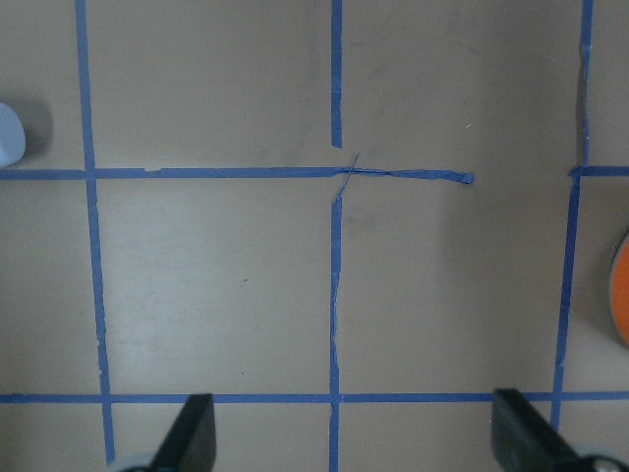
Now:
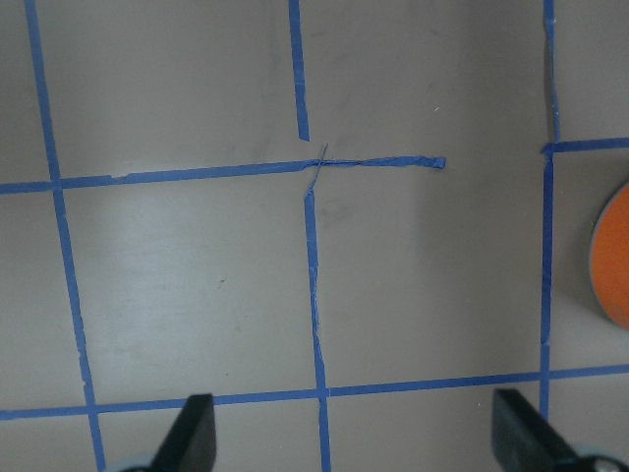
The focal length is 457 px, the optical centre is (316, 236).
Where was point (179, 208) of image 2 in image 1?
[208, 206]
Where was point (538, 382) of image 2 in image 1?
[550, 402]
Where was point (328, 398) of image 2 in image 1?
[341, 404]
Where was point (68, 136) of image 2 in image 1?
[106, 127]
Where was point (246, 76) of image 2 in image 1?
[284, 80]
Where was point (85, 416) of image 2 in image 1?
[99, 405]
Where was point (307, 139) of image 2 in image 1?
[339, 146]
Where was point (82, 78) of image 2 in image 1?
[124, 71]
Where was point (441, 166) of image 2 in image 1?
[469, 182]
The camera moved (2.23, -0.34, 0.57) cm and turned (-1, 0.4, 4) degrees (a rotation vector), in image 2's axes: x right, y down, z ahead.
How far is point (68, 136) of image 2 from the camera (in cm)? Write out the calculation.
Match in image 1: (106, 127)
Lens distortion: small
With the camera's turn undone = (106, 127) rotated by (1, -0.4, -4) degrees = (94, 133)
Disparity in x = 94 - 68 = 26 px
Pixels from centre = 94 - 316 = -222 px
Depth = (focal length * move right - pixels from centre * move ahead) / disparity = (457 * 2.23 - (-222) * 0.57) / 26 = (1019.11 - (-126.54)) / 26 = 1145.65 / 26 = 44.1 cm
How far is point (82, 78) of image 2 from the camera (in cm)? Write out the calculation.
Match in image 1: (124, 71)
Lens distortion: small
With the camera's turn undone = (124, 71) rotated by (1, -0.4, -4) degrees = (108, 75)
Disparity in x = 108 - 82 = 26 px
Pixels from centre = 108 - 316 = -208 px
Depth = (focal length * move right - pixels from centre * move ahead) / disparity = (457 * 2.23 - (-208) * 0.57) / 26 = (1019.11 - (-118.56)) / 26 = 1137.67 / 26 = 43.8 cm
